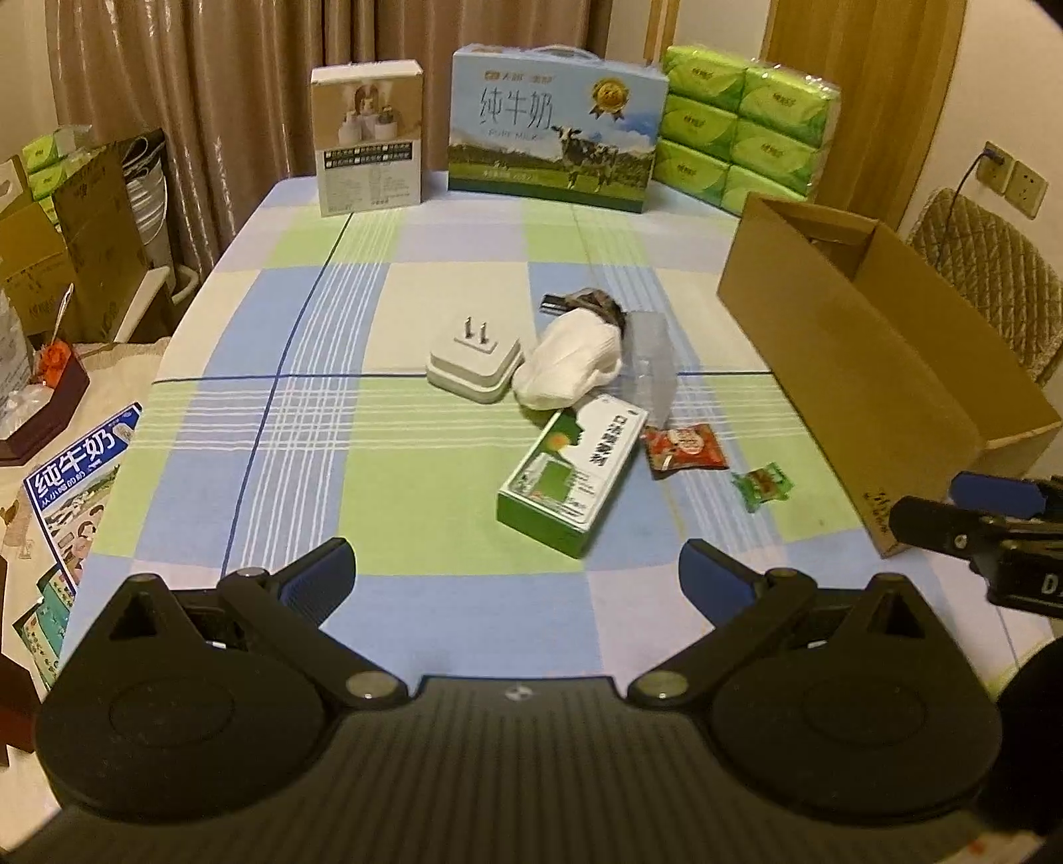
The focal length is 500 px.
[request] In a horizontally flipped copy of this photo, which side would the red snack packet located at [685, 449] be on compared with the white plug adapter, left or right?
[reply] Left
[request] If only a small saucer is free to put one down on, which would fit on it less easily, the blue milk carton located at [555, 127] or the red snack packet located at [685, 449]?
[reply] The blue milk carton
[request] Facing the same way as the lens, would the green candy located at [765, 486] be off to your left or right?
[reply] Right
